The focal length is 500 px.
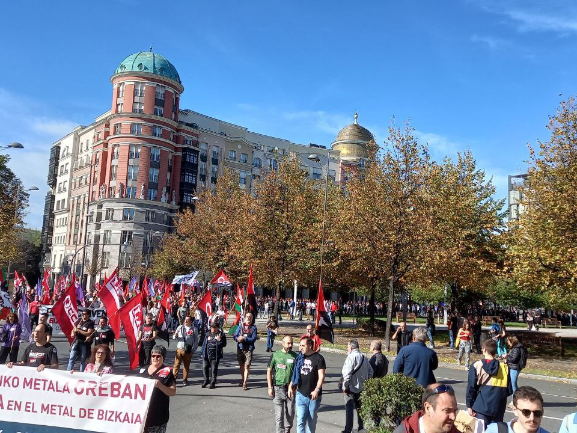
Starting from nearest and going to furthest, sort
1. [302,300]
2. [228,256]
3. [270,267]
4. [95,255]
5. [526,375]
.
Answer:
[526,375] < [270,267] < [228,256] < [302,300] < [95,255]

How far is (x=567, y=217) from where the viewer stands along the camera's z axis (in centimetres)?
1886

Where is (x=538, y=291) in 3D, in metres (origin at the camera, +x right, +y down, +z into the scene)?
(17.37, 5.21, 35.42)

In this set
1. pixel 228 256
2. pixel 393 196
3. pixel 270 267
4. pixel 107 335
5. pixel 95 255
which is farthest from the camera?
pixel 95 255

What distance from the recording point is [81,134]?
79.2m

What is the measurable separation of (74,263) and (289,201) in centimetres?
5066

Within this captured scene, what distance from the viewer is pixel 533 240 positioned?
20387 mm

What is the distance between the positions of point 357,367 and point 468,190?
83.4 feet

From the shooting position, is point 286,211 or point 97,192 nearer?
point 286,211

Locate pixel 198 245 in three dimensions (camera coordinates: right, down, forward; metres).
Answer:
(-7.37, 2.37, 40.94)

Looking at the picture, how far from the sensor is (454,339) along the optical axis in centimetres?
2627

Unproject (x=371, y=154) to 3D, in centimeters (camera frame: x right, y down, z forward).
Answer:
(414, -307, 2520)

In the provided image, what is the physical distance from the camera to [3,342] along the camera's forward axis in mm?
11771

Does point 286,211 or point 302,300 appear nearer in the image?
point 286,211

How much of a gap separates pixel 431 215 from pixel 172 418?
54.6 feet

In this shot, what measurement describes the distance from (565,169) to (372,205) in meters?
7.73

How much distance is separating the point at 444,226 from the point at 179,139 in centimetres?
5355

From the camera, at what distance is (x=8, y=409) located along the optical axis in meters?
6.13

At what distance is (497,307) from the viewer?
60995 millimetres

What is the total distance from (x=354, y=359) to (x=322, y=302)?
5.74m

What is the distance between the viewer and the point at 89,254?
66.4 m

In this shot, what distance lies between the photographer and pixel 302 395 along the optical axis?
24.9ft

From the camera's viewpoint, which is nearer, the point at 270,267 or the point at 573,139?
the point at 573,139
